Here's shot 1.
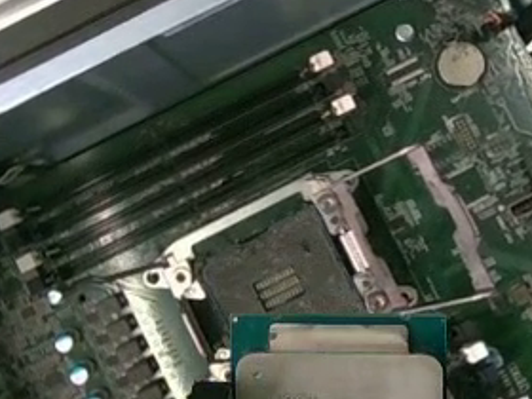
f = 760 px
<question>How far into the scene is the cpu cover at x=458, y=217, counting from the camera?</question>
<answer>roughly 32.4 cm</answer>
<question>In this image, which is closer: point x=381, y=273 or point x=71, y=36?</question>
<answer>point x=71, y=36</answer>
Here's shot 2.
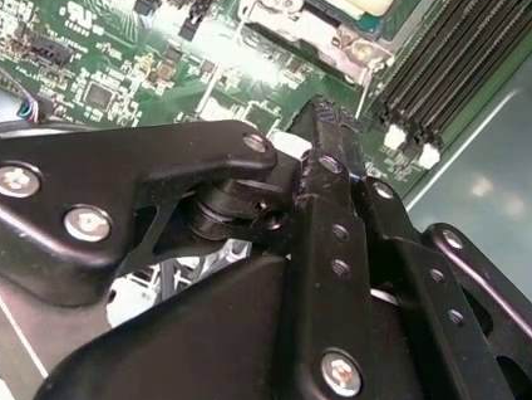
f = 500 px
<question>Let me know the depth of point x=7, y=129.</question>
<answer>roughly 24.2 cm</answer>
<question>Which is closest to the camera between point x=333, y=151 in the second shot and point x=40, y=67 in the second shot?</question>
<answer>point x=333, y=151 in the second shot</answer>
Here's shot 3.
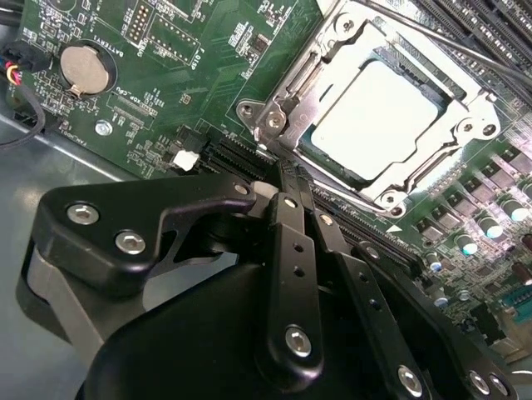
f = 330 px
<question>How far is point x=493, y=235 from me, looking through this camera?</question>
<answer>roughly 16.9 cm</answer>
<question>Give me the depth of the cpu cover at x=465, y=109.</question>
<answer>roughly 13.7 cm</answer>
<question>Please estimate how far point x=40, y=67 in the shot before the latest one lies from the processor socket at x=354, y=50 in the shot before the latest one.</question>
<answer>roughly 14.8 cm</answer>
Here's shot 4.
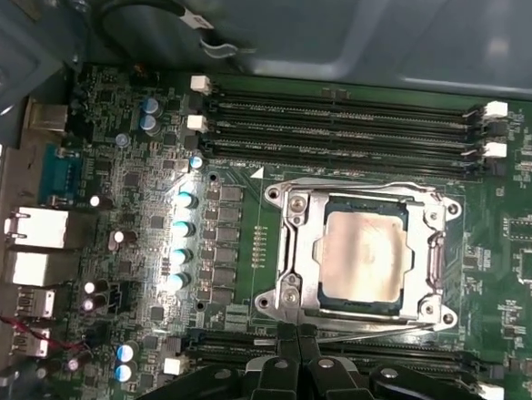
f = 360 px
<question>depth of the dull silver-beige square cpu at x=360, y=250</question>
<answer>roughly 17.7 cm</answer>
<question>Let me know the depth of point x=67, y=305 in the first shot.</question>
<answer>roughly 33.5 cm</answer>
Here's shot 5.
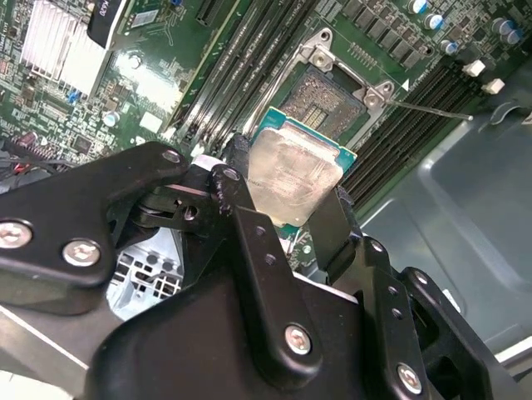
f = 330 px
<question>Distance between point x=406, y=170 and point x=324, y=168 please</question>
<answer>roughly 14.5 cm</answer>
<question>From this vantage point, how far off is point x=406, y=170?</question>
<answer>roughly 25.9 cm</answer>
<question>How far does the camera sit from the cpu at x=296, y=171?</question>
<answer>roughly 14.4 cm</answer>
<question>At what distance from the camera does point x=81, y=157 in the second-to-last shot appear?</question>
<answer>roughly 19.1 cm</answer>
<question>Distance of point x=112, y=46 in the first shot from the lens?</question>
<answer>roughly 18.3 cm</answer>
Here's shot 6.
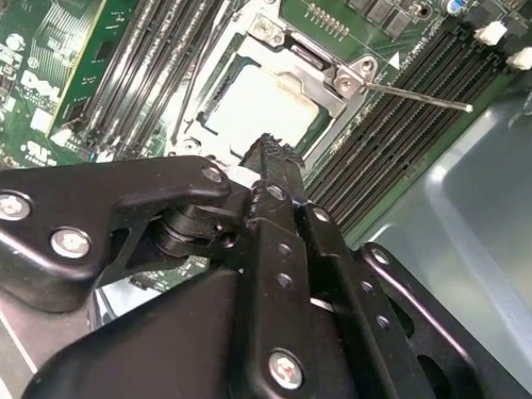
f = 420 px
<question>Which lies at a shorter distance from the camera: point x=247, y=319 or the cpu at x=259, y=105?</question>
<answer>point x=247, y=319</answer>
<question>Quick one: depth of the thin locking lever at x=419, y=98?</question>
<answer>roughly 20.4 cm</answer>
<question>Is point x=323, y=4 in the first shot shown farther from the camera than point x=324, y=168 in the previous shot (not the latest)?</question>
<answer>yes</answer>
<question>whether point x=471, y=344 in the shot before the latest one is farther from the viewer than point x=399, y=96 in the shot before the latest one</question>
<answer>no</answer>
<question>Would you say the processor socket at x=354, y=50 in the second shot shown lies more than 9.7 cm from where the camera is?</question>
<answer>yes</answer>
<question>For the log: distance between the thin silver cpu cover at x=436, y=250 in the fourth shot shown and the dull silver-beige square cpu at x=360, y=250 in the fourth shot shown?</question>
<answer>roughly 3.9 cm</answer>
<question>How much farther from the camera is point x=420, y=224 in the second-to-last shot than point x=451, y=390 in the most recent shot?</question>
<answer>13.2 cm</answer>
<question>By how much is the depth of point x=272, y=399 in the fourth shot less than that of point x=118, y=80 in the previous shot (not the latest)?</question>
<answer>13.5 cm</answer>
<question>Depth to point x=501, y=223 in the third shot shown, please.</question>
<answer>roughly 17.5 cm</answer>
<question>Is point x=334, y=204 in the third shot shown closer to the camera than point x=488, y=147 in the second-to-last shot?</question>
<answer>yes</answer>
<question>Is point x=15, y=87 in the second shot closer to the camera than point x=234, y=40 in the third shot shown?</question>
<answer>no</answer>
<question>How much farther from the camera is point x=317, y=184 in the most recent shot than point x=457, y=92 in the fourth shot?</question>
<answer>4.3 cm</answer>
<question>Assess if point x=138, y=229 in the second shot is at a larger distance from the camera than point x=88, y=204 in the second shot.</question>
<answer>yes</answer>
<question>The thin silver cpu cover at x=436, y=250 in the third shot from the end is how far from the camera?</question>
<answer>roughly 17.8 cm</answer>
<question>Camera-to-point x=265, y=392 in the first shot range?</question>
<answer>roughly 15.9 cm</answer>
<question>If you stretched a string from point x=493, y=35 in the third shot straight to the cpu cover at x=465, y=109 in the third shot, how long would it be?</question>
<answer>roughly 2.8 cm</answer>
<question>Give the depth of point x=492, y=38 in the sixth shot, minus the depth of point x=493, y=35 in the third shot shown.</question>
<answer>5.3 cm</answer>
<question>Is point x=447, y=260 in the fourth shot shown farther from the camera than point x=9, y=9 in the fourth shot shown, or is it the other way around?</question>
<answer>point x=447, y=260 in the fourth shot shown</answer>
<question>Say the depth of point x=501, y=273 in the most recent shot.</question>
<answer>roughly 16.6 cm</answer>
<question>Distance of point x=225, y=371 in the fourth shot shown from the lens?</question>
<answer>roughly 10.6 cm</answer>
